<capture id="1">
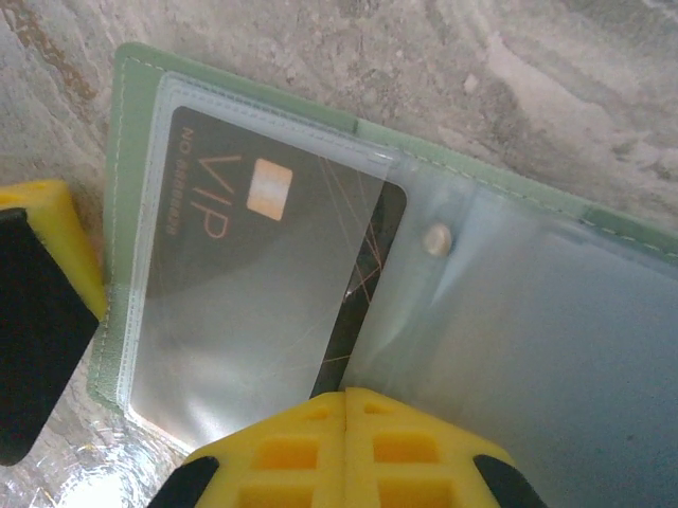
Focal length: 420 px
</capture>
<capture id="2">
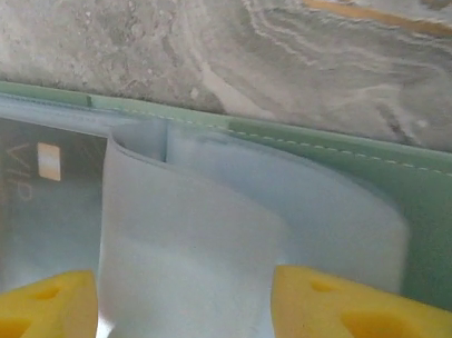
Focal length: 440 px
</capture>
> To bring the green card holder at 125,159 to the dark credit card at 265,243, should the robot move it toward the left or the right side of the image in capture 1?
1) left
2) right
2
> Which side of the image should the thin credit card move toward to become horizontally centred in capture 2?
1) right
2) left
1
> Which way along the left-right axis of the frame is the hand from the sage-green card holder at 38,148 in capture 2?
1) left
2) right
2
